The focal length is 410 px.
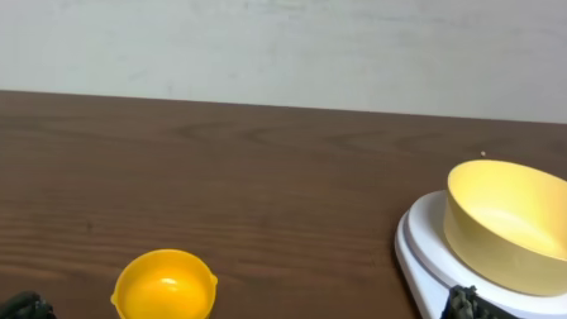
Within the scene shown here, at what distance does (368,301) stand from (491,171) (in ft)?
0.506

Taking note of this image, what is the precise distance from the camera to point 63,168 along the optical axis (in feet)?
1.364

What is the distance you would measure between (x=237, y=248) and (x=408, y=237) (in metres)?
0.142

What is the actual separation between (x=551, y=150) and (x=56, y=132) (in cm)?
66.0

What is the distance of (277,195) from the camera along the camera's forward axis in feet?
1.387

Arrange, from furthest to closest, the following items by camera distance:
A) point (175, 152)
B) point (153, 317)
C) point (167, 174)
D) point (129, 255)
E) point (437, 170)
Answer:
point (437, 170), point (175, 152), point (167, 174), point (129, 255), point (153, 317)

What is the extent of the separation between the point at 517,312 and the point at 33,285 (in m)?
0.342

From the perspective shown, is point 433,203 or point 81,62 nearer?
point 433,203

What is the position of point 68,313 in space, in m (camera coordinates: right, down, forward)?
(-0.148, 0.106, 0.269)

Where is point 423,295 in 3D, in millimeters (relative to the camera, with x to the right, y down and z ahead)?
(100, 99, 302)

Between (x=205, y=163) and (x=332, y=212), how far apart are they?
0.151 metres

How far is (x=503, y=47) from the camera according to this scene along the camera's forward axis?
0.633 meters

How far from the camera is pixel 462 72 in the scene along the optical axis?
2.116 feet

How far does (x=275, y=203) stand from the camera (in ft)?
1.350

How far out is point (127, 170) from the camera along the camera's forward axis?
0.428 m

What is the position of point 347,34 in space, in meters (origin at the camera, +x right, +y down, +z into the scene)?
(0.088, -0.174, 0.591)

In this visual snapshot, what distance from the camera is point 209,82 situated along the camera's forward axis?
1.953ft

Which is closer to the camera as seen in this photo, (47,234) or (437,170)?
(47,234)

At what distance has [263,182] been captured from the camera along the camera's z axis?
441mm

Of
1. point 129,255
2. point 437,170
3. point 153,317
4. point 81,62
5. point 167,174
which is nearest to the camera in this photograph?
point 153,317

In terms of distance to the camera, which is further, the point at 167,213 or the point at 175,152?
the point at 175,152

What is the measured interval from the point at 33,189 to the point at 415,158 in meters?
0.435

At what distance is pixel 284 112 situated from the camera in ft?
1.997
